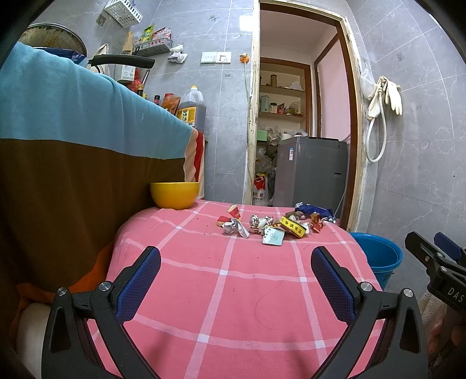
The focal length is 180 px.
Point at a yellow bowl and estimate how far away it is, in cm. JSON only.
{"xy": [177, 195], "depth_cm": 41.0}
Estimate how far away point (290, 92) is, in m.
1.962
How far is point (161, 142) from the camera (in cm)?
38.4
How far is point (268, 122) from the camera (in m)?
2.088
